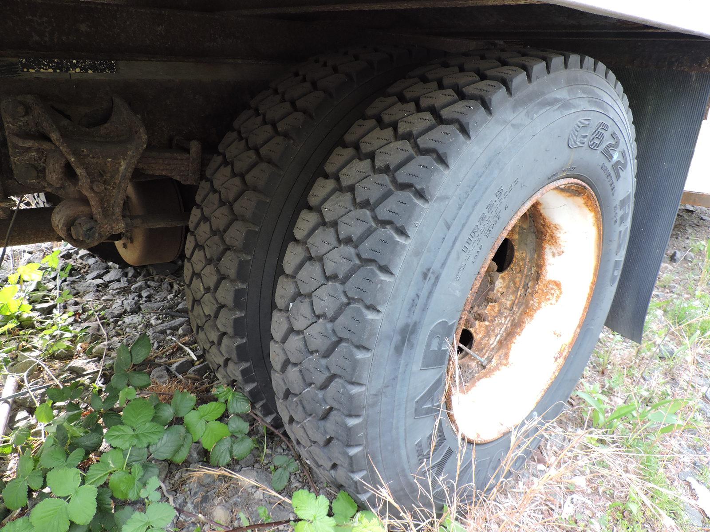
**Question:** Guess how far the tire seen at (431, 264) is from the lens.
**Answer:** Approximately 4.3 ft

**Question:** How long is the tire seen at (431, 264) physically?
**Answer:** Approximately 3.2 ft

